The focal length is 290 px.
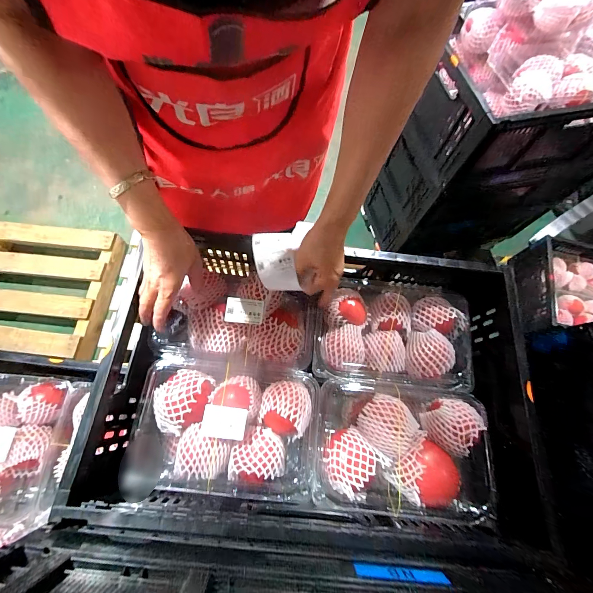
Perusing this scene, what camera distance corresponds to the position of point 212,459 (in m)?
0.42

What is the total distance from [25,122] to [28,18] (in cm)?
176.3

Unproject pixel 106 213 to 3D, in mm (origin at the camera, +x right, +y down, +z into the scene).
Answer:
(-838, -366, 1304)

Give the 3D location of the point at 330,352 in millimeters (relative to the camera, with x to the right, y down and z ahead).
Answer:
(56, 92, 487)

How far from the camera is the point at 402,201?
1.00 metres

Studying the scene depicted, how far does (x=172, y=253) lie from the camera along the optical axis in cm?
37.1

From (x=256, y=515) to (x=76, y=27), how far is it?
1.592 feet

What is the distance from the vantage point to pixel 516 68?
2.265 feet

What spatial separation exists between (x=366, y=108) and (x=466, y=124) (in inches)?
20.50

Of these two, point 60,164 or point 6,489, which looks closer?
point 6,489

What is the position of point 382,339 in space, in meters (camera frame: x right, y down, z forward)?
(0.148, 0.073, 0.509)

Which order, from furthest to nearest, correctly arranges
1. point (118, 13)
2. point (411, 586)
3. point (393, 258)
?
point (393, 258)
point (411, 586)
point (118, 13)

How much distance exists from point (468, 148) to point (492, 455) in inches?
24.88

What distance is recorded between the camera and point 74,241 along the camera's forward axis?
117.1 cm

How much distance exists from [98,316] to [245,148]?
0.98 meters

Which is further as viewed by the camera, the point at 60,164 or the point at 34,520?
the point at 60,164

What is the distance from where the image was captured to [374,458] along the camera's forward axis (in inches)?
17.00

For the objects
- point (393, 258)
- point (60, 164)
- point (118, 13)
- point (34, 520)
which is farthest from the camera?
point (60, 164)

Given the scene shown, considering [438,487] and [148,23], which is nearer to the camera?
[148,23]

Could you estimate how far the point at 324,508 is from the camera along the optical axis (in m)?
0.41

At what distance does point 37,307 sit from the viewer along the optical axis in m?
1.08

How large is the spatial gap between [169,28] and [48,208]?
154.5cm

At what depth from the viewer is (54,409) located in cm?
63.3
